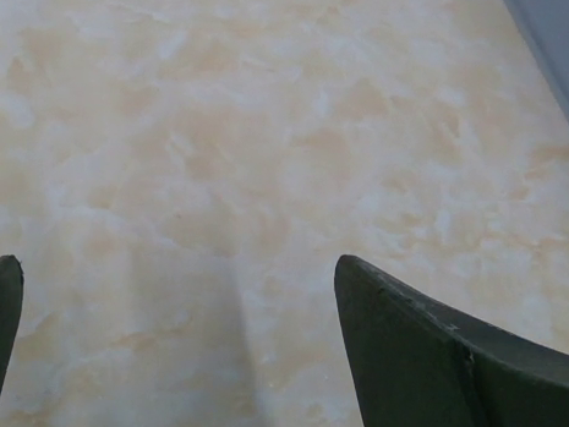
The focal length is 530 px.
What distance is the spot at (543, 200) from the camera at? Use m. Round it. 0.29 m.
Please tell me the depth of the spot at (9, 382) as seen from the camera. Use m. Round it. 0.18 m.
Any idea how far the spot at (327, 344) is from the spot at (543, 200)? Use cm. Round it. 14 cm.
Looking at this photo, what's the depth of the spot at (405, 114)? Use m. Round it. 0.29 m.
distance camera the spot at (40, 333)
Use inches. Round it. 7 in.
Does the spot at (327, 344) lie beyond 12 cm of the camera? Yes.
